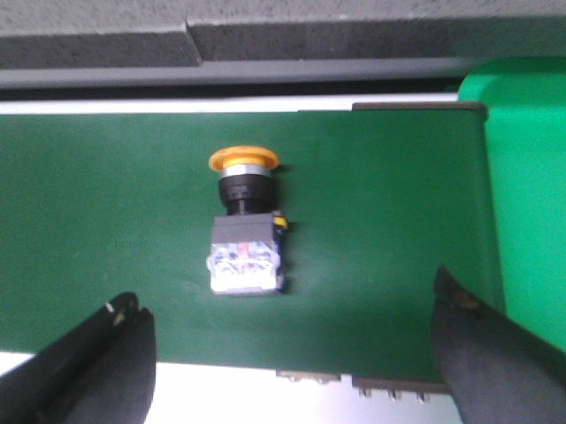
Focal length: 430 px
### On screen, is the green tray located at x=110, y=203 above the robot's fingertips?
Yes.

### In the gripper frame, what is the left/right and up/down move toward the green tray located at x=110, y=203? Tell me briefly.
Move 10.5 centimetres to the left and 2.1 centimetres down.

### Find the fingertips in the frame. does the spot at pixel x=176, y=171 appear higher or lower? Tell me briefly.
The spot at pixel x=176, y=171 is higher in the frame.

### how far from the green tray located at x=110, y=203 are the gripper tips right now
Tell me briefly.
Approximately 18.0 centimetres.

